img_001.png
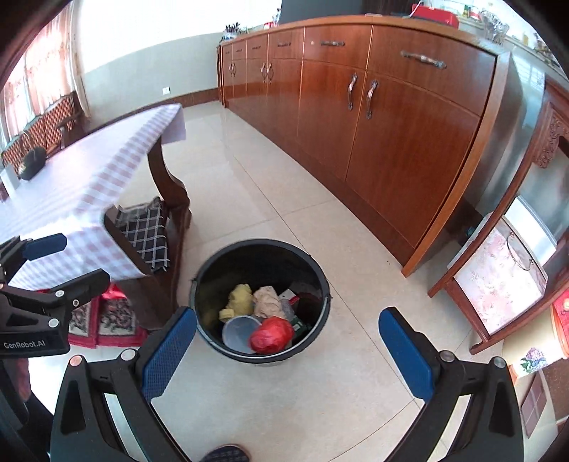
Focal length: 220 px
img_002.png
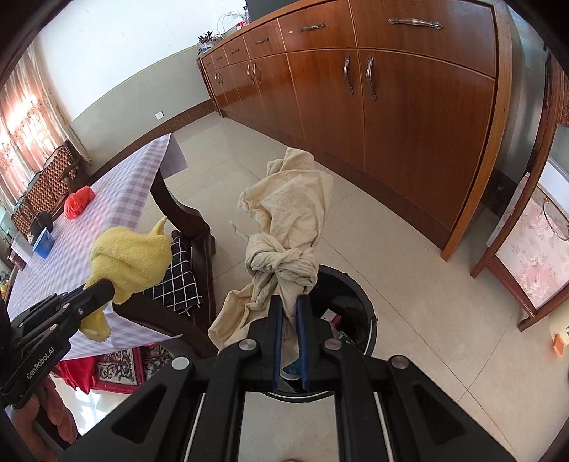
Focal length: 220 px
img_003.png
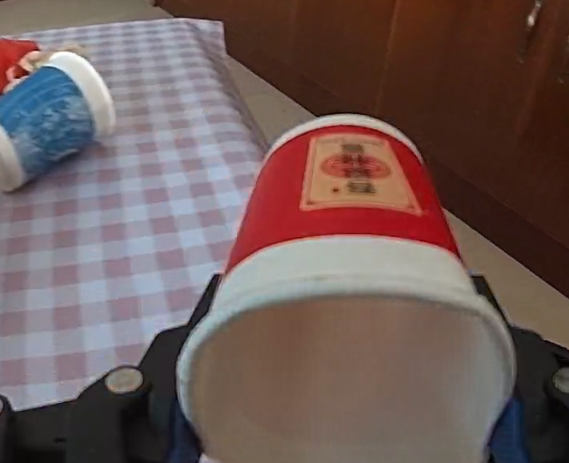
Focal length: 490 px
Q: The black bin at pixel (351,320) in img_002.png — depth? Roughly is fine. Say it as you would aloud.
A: forty-two centimetres
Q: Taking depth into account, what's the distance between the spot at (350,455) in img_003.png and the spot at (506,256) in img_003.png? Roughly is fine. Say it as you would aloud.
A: ninety-nine centimetres
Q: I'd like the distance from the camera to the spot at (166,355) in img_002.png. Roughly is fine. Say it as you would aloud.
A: forty-eight centimetres
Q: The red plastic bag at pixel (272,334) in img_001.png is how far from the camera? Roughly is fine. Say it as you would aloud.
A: thirty-three centimetres
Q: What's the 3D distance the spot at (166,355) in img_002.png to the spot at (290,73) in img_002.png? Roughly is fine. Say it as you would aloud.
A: one hundred ten centimetres
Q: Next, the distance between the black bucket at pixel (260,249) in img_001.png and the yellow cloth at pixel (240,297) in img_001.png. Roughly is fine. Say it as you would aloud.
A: twelve centimetres
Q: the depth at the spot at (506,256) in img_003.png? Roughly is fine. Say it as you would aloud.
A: ninety-eight centimetres
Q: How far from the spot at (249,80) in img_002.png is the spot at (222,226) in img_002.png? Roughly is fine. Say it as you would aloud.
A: ninety-one centimetres
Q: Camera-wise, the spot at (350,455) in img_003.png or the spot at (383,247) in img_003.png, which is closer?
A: the spot at (383,247) in img_003.png
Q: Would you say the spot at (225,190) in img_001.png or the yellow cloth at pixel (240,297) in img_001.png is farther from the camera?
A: the spot at (225,190) in img_001.png
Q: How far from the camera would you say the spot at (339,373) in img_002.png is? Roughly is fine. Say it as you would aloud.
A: seven centimetres
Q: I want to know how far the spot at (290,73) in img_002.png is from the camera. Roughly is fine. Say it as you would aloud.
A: seventy centimetres
